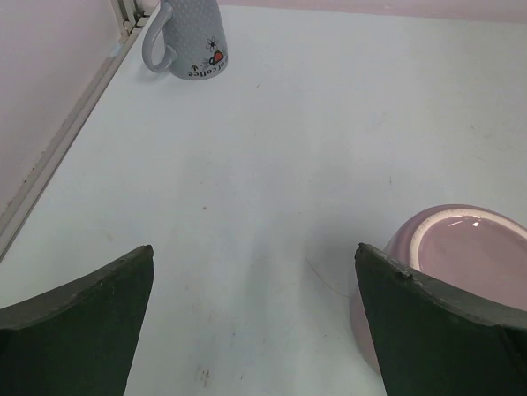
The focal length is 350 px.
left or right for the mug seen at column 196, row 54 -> Left.
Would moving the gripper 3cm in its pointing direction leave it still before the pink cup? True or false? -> False.
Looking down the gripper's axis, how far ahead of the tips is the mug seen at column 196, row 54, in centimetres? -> 27.1cm.
